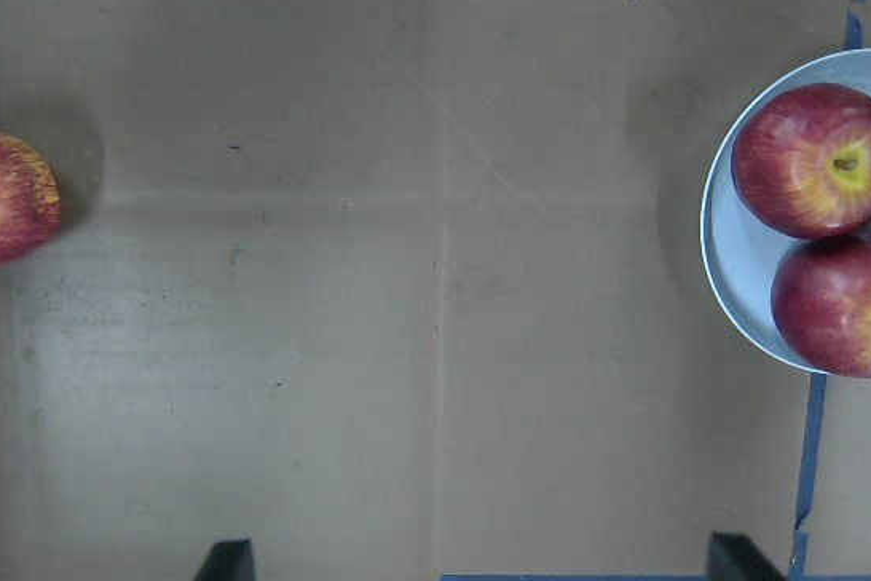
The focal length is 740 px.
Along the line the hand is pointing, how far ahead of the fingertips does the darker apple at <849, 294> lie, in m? I'd say 0.224 meters.
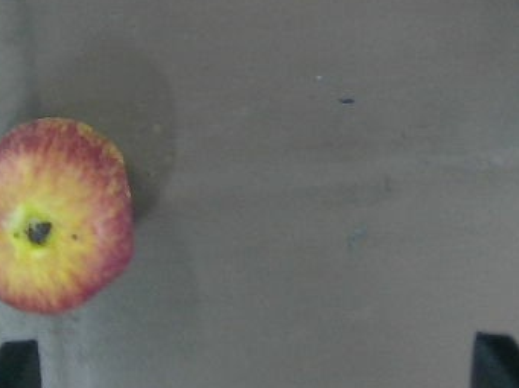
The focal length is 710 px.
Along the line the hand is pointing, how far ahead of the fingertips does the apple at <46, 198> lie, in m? I'd say 0.083 meters.
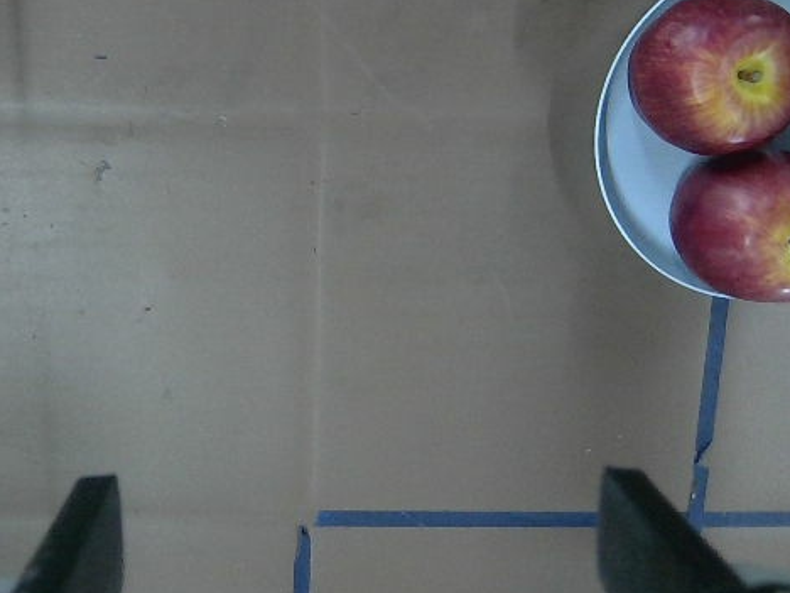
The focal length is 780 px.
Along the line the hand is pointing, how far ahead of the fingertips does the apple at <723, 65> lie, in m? I'd say 0.210 meters.
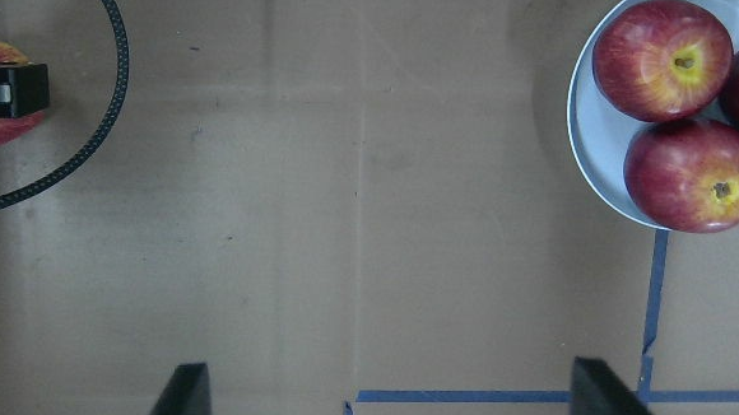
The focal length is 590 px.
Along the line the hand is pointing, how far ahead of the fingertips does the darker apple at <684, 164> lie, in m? I'd say 0.223 meters.
